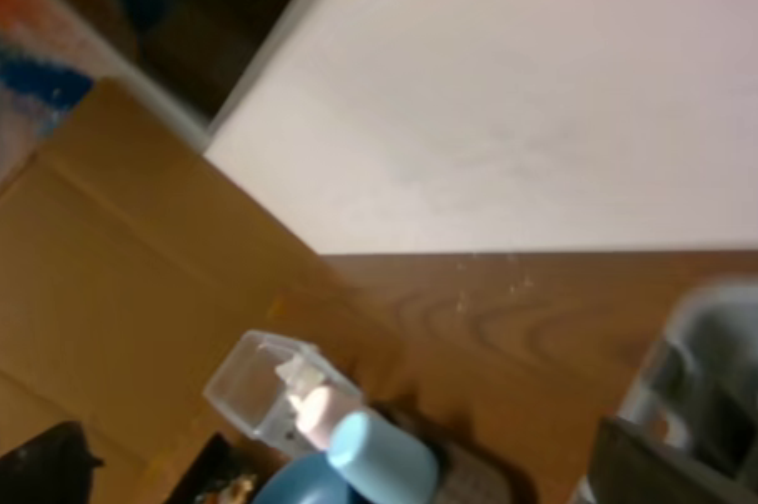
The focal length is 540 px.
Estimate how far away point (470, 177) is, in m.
0.576
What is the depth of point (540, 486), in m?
0.406
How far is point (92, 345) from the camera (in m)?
1.136
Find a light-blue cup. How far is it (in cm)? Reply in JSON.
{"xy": [382, 459], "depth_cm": 47.3}
